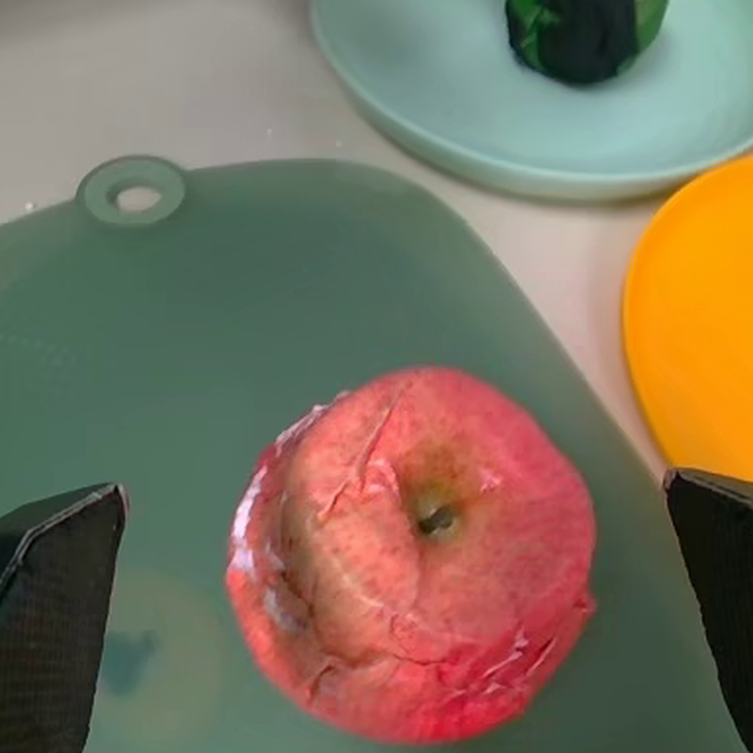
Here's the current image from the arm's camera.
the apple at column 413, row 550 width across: 7.7 centimetres.
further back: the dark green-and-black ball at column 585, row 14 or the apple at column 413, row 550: The dark green-and-black ball.
